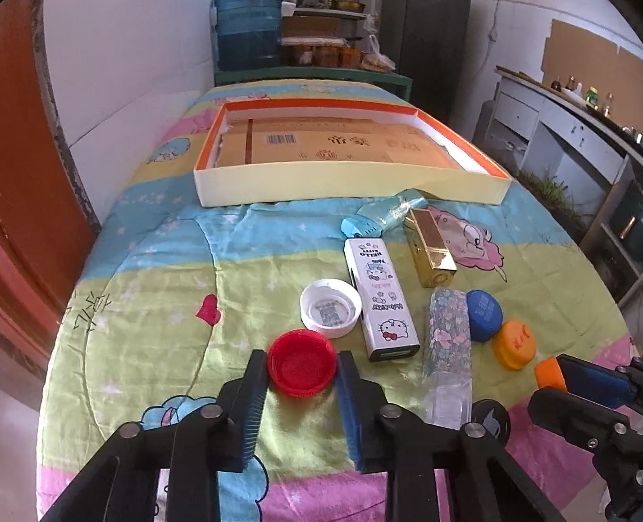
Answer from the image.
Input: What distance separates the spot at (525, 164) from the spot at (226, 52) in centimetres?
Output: 148.2
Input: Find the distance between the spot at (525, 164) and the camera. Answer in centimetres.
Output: 110.9
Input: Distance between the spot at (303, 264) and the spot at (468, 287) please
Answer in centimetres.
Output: 11.1
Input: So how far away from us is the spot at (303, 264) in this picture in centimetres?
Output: 16.9
